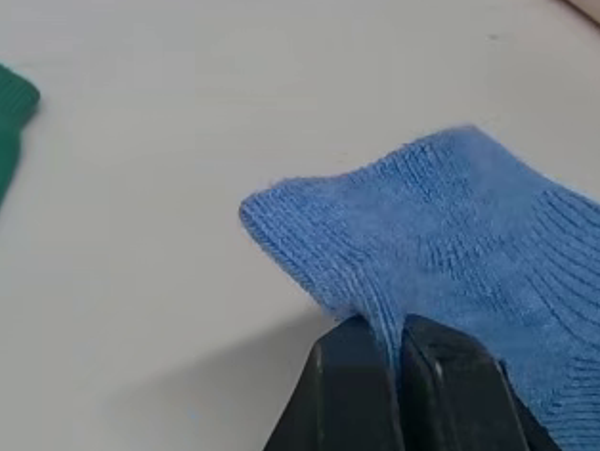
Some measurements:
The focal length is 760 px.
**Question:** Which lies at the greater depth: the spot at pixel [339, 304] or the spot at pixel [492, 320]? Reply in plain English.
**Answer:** The spot at pixel [492, 320], I'd say.

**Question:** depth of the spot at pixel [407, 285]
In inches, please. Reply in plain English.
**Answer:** That's 4.3in.

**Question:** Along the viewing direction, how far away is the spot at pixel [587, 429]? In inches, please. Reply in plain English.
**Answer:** Close to 4.6in.

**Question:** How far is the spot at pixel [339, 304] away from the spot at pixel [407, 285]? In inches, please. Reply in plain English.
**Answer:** I get 0.7in.

